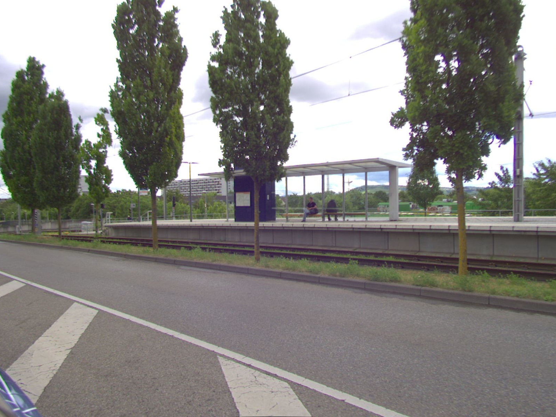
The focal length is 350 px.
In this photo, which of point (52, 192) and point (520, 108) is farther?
point (52, 192)

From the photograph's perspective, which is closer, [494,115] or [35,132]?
[494,115]

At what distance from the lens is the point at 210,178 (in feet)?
69.4

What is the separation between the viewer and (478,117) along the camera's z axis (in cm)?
607

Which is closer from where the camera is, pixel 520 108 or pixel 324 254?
pixel 520 108

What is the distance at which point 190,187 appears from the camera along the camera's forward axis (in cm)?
2459

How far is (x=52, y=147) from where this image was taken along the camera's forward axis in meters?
19.8

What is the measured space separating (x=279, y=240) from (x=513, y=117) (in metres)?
12.3

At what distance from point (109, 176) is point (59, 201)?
5049mm

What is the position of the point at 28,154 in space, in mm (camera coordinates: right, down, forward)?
(-16747, -3517, 23155)

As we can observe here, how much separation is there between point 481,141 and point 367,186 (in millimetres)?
10375

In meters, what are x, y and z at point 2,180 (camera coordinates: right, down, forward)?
(-18.97, -1.85, 23.77)

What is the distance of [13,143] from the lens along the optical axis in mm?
23157

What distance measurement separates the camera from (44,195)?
65.6ft

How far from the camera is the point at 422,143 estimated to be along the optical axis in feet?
23.1

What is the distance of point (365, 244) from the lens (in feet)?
47.4

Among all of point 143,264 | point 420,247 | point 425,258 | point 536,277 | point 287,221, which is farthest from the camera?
point 287,221

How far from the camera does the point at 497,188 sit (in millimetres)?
25377

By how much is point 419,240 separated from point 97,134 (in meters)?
15.9

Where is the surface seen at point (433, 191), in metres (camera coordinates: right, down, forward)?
(12.12, -1.30, 27.10)

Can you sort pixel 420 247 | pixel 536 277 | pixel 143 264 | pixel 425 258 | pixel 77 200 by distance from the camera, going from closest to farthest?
pixel 536 277 → pixel 143 264 → pixel 425 258 → pixel 420 247 → pixel 77 200

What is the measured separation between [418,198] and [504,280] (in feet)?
63.8

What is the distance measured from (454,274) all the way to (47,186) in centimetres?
2120
